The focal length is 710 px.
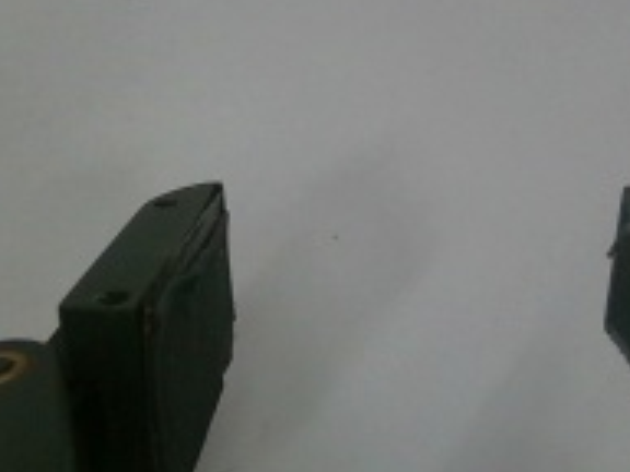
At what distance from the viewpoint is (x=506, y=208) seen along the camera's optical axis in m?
0.16

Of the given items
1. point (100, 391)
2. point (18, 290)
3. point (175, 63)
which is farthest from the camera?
point (175, 63)

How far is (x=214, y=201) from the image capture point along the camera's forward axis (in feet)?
0.33

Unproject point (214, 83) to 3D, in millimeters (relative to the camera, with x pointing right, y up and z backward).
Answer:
(-20, 31, -150)

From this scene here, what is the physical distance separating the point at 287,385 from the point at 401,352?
24 millimetres

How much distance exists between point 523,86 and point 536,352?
2.55 inches

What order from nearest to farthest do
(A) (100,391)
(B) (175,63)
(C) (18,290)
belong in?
(A) (100,391), (C) (18,290), (B) (175,63)

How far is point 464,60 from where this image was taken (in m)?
0.17

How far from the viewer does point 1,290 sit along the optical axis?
0.13 meters

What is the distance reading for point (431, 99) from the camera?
16.2 cm

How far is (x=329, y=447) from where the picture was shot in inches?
5.22

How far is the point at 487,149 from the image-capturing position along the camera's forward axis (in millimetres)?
162

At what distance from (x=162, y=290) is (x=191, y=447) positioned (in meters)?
0.02

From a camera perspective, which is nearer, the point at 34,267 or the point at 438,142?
the point at 34,267

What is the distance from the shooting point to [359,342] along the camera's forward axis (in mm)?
140

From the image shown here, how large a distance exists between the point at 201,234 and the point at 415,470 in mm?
71

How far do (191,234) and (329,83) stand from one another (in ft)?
0.25

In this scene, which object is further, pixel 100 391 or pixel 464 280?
pixel 464 280

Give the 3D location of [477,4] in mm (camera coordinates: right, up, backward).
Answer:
(40, 57, -174)

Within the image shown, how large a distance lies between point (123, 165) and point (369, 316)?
0.183ft

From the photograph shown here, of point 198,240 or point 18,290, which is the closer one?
point 198,240

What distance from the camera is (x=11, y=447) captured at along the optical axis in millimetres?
63

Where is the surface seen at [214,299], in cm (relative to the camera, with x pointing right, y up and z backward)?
(-1.3, -0.9, -9.8)
